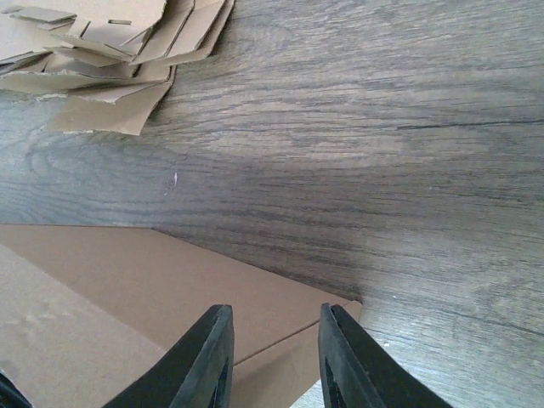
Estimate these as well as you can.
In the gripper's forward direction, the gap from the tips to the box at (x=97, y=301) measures 2.9 cm.
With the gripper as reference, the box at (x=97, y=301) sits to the left.
